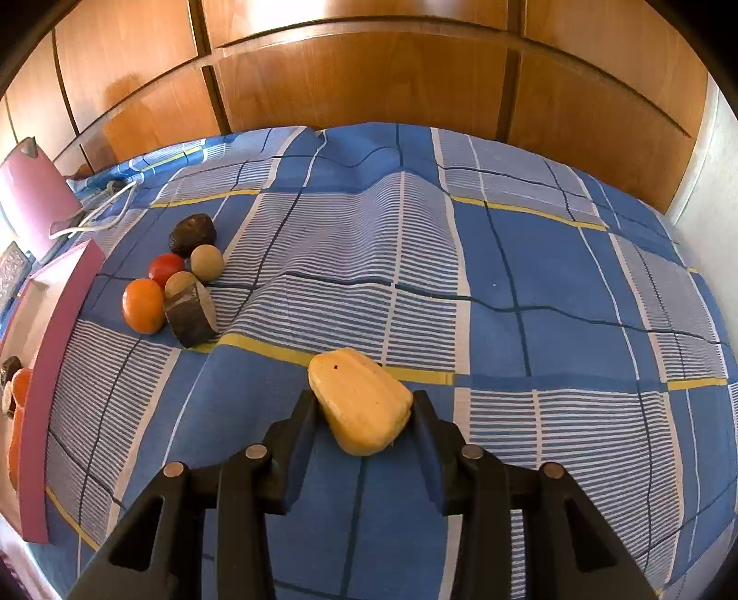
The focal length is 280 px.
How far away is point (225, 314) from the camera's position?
0.161m

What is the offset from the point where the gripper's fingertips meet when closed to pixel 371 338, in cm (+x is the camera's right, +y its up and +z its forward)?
(0.3, 2.8, 1.6)

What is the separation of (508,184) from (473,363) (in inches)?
7.52

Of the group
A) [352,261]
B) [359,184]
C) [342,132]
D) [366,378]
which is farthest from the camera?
[342,132]

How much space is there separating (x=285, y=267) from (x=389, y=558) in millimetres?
170

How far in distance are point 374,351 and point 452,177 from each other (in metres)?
0.184

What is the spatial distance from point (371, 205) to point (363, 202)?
0.011m

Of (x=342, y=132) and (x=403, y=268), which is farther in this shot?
(x=342, y=132)

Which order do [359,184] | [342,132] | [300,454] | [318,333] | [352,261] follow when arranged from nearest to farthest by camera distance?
[300,454] < [318,333] < [352,261] < [359,184] < [342,132]

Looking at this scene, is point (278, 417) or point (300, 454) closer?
point (300, 454)

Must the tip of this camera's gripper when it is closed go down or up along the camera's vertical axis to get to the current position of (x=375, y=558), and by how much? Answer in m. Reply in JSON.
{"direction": "down", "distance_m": 0.059}

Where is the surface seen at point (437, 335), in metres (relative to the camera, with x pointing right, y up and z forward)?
(0.039, -0.007, 0.143)

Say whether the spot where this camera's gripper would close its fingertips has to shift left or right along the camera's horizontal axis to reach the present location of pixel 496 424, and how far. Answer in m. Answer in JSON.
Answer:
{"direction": "right", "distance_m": 0.061}

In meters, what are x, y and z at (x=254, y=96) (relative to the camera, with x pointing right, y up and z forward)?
(-0.146, 0.304, 0.271)

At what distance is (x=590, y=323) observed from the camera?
0.142 m

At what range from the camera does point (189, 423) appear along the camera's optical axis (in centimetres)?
12.1

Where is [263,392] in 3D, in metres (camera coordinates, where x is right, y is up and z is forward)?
(-0.049, -0.035, 0.131)

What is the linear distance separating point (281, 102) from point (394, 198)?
0.258m

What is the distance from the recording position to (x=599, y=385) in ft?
0.384

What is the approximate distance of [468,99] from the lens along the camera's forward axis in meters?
0.252

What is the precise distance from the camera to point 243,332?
0.490 ft

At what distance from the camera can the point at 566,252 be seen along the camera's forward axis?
0.579 feet

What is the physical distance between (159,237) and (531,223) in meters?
0.339

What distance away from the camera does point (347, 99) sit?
0.903 feet

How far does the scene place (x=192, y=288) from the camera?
138 millimetres

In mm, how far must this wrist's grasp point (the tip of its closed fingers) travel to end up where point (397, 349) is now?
30

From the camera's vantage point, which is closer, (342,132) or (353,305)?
(353,305)
